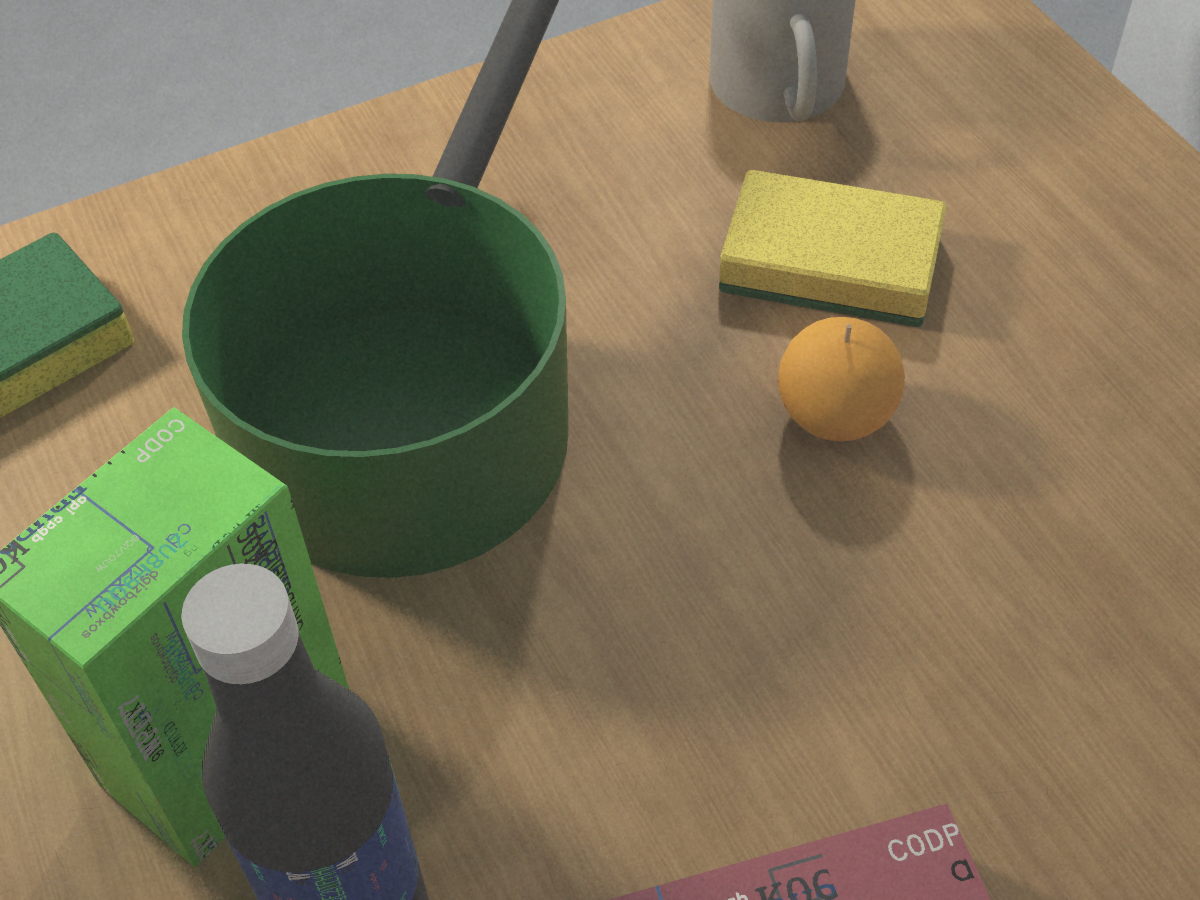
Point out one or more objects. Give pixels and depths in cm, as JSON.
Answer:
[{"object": "bottle", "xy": [293, 754], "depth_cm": 48.6}, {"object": "mug", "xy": [780, 56], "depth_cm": 87.7}]

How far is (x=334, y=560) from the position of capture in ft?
2.374

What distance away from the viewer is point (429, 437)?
2.539 feet

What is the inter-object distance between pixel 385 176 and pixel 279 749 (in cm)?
35.0

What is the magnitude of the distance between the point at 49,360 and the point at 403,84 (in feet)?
4.892

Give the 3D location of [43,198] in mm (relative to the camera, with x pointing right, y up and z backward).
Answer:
(-730, 330, -2082)

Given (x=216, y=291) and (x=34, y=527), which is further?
(x=216, y=291)

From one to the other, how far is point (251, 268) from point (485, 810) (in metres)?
0.280

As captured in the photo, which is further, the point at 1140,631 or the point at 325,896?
the point at 1140,631

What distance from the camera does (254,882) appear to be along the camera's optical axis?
546 mm

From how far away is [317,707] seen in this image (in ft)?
1.598

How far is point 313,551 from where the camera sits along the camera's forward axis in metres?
0.724

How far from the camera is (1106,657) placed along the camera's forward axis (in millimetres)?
695

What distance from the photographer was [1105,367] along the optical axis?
0.796 m

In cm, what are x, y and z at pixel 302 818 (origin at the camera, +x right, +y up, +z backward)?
(-9.4, -11.6, -50.0)

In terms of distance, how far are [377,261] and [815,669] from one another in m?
0.298

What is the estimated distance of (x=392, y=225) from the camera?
0.778 meters
